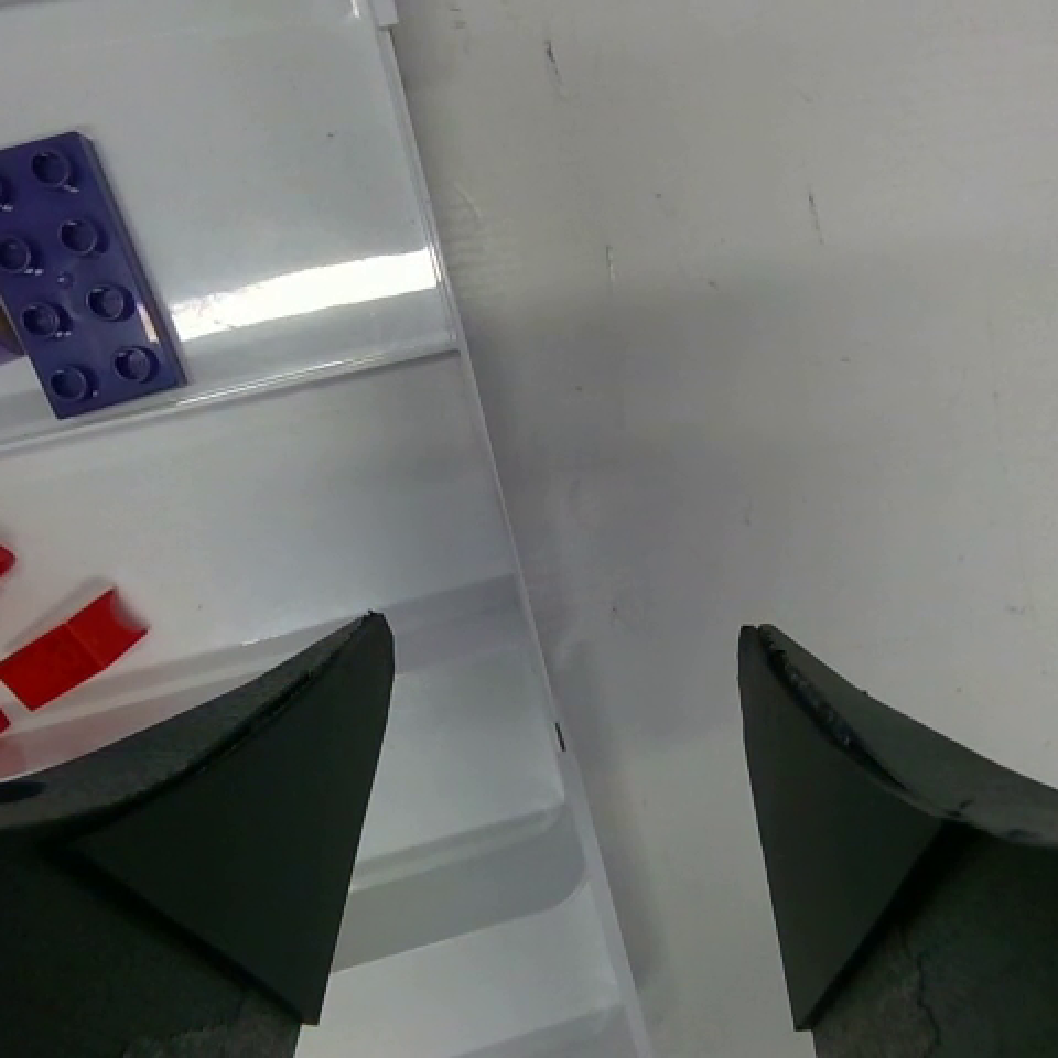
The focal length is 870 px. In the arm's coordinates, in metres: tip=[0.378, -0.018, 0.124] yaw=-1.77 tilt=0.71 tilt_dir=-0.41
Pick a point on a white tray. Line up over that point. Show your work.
White tray: at (472, 463)
Where the gripper would land: (514, 526)
Offset right in the picture ≈ -0.012 m
Offset up in the picture ≈ 0.018 m
Picture right, in the arm's axes = (cos(yaw), sin(yaw)) = (cos(-1.77), sin(-1.77)) = (-0.198, -0.980)
Picture up, in the arm's axes = (-sin(yaw), cos(yaw)) = (0.980, -0.198)
Move = offset right · picture right + offset up · picture up = -0.012 · (-0.198, -0.980) + 0.018 · (0.980, -0.198) = (0.020, 0.008) m
Goal = tip + move = (0.378, -0.018) + (0.020, 0.008) = (0.398, -0.010) m
Length of the move = √(0.020² + 0.008²) = 0.022 m
Lined up already (within 0.02 m)? 0.022 ≥ 0.02, so no
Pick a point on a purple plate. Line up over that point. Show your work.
Purple plate: at (67, 272)
Where the gripper would land: (514, 526)
Offset right in the picture ≈ -0.112 m
Offset up in the picture ≈ 0.068 m
Picture right, in the arm's axes = (cos(yaw), sin(yaw)) = (cos(-1.77), sin(-1.77)) = (-0.198, -0.980)
Picture up, in the arm's axes = (-sin(yaw), cos(yaw)) = (0.980, -0.198)
Move = offset right · picture right + offset up · picture up = -0.112 · (-0.198, -0.980) + 0.068 · (0.980, -0.198) = (0.089, 0.096) m
Goal = tip + move = (0.378, -0.018) + (0.089, 0.096) = (0.467, 0.078) m
Length of the move = √(0.089² + 0.096²) = 0.131 m
Lined up already (within 0.02 m)? 0.131 ≥ 0.02, so no
